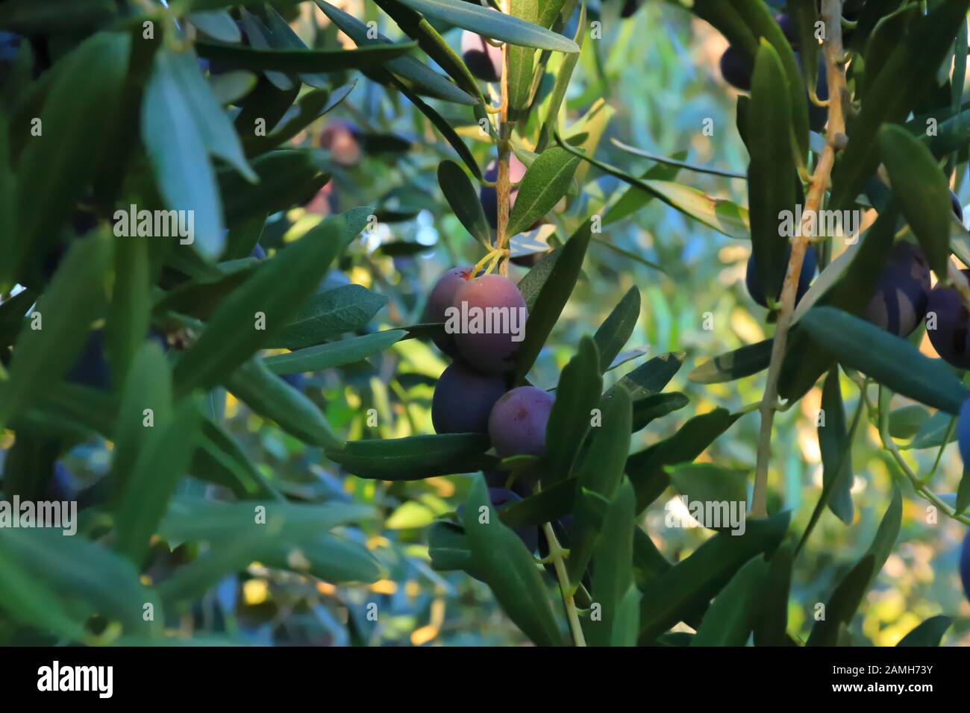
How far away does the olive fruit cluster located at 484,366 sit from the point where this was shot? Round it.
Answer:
31 centimeters
